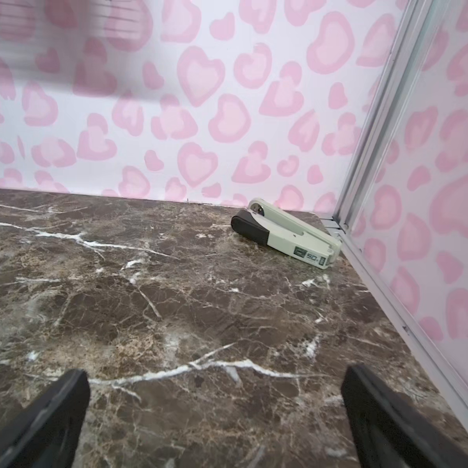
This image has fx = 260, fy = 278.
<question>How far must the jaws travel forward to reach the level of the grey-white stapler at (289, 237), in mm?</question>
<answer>258mm.</answer>
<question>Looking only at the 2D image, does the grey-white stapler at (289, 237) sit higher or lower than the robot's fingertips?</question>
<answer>Higher.</answer>
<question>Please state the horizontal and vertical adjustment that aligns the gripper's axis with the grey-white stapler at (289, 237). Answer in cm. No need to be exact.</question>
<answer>10cm right, then 8cm down.</answer>
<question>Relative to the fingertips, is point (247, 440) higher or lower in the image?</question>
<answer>Lower.</answer>
